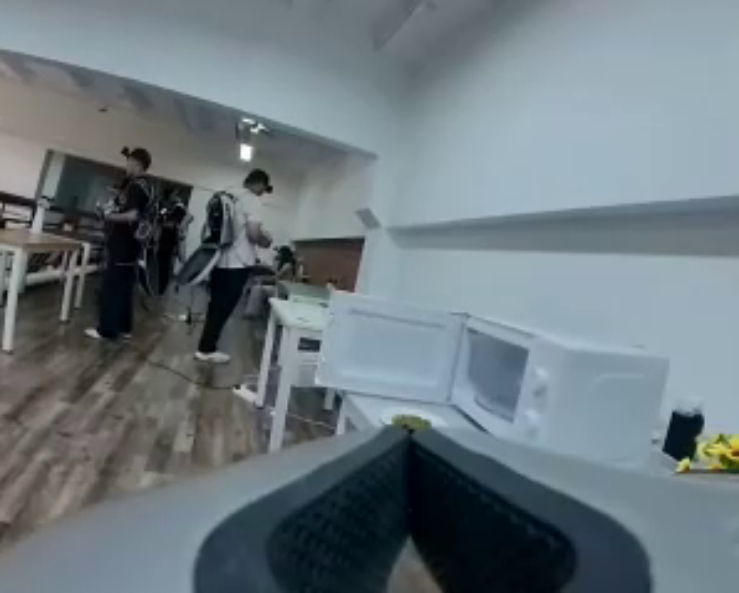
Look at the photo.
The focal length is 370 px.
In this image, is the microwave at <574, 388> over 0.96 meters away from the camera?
Nope
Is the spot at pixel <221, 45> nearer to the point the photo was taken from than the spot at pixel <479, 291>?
Nope
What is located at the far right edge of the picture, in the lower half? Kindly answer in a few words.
Yellow flowers
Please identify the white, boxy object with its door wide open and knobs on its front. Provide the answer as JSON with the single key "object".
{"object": "microwave"}
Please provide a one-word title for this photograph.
Workspace
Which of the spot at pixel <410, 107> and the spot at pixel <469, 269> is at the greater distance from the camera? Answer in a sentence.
For the spot at pixel <410, 107> versus the spot at pixel <469, 269>, the deeper object is the spot at pixel <410, 107>.
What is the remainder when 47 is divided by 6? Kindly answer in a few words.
The remainder is 5
